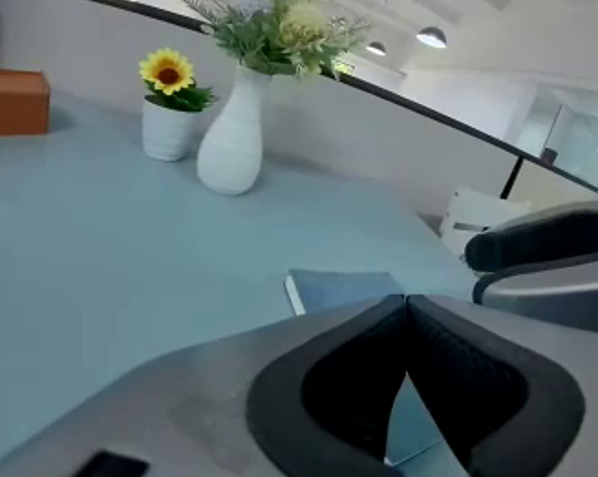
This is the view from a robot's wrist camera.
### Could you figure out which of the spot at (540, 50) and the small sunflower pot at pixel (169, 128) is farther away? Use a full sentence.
Of the spot at (540, 50) and the small sunflower pot at pixel (169, 128), the more distant from the viewpoint is the spot at (540, 50).

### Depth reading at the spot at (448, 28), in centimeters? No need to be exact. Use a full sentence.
Seen from the camera, the spot at (448, 28) lies at a depth of 383 centimetres.

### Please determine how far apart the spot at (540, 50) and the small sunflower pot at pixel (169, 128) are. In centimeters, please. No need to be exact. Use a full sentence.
The real-world distance between the spot at (540, 50) and the small sunflower pot at pixel (169, 128) is approximately 465 centimetres.

